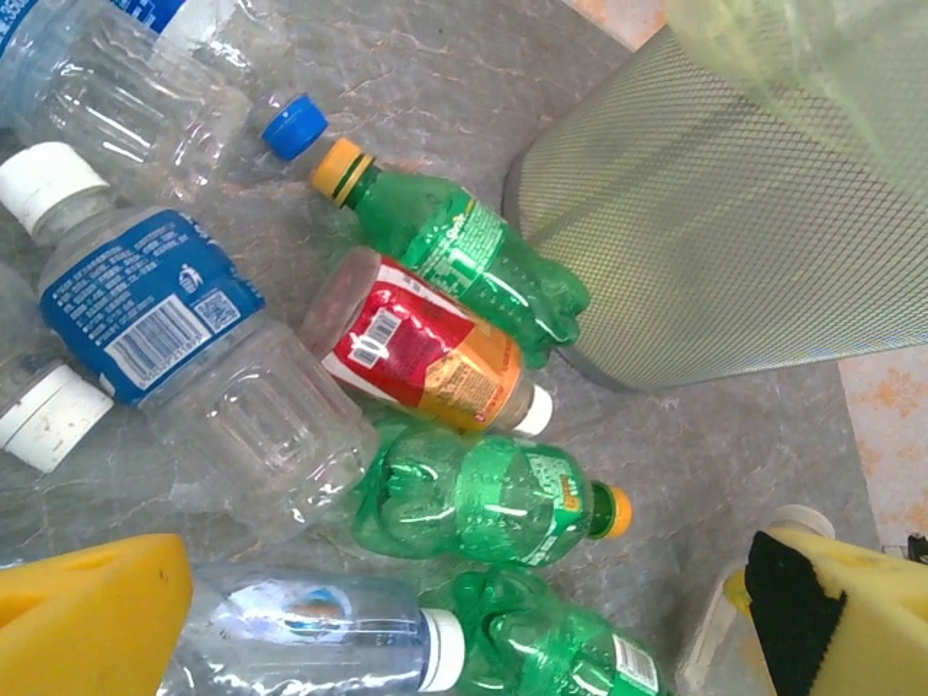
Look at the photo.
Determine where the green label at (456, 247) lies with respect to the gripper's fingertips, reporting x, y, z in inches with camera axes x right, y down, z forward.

(-0.1, -3.3, 7.4)

